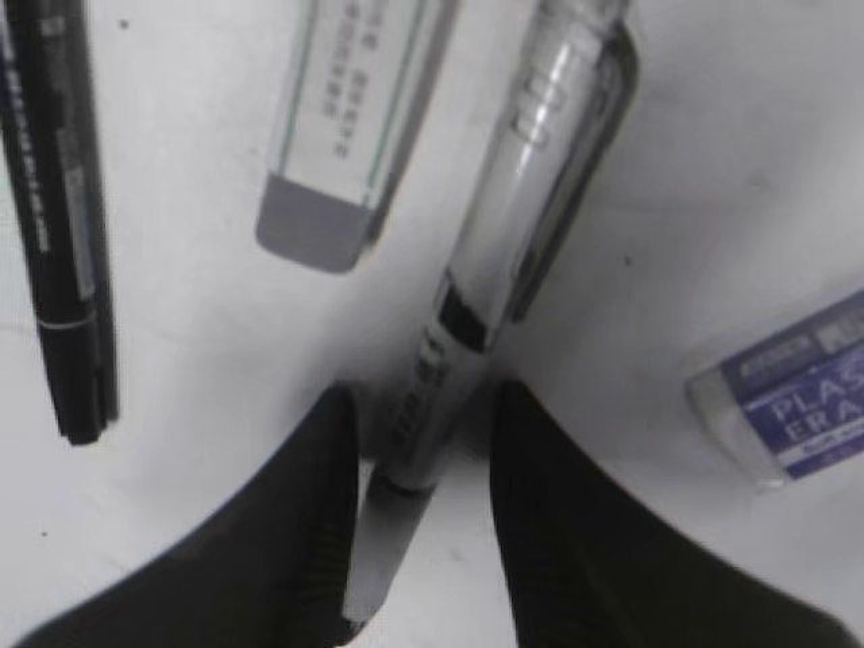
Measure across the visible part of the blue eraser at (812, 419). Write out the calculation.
Physical span ≈ 2.2 cm
Edges: (771, 336), (835, 464)
Apparent span = √((835 - 771)² + (464 - 336)²) = 143 px
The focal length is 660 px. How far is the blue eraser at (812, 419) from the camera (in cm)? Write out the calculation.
Distance from the camera = focal length · physical span / apparent span = 660 · 2.2 / 143 = 10.2 cm
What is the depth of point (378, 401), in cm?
12.0
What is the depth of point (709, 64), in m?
0.09
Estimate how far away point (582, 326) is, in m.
0.11
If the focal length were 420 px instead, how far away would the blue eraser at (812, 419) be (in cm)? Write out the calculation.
Distance from the camera = focal length · physical span / apparent span = 420 · 2.2 / 143 = 6.5 cm
